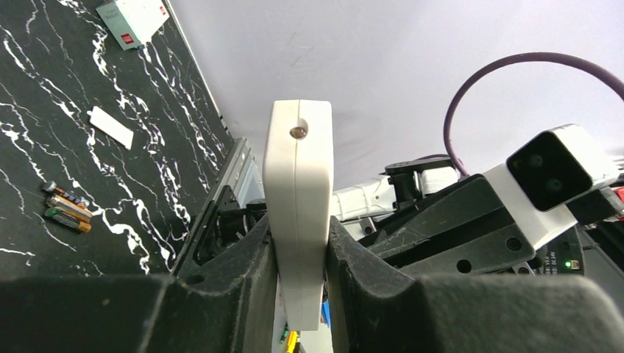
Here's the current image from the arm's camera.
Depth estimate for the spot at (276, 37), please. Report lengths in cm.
65.9

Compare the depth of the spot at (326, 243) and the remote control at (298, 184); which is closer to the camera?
remote control at (298, 184)

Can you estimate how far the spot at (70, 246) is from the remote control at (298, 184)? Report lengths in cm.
32.2

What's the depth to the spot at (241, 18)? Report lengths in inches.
25.3

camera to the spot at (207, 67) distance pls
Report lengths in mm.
702

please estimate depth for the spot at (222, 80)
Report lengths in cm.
71.9

